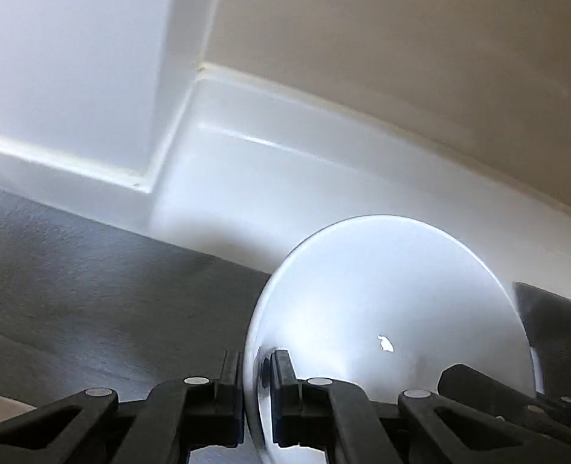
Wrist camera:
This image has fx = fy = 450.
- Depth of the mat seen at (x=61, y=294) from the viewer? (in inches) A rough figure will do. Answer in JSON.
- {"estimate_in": 11}
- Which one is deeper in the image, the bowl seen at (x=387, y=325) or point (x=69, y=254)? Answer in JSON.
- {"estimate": "point (x=69, y=254)"}
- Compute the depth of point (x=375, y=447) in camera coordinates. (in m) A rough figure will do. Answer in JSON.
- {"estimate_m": 0.07}
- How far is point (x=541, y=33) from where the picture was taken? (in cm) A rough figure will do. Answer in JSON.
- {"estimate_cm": 31}
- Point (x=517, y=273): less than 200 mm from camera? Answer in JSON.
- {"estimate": false}
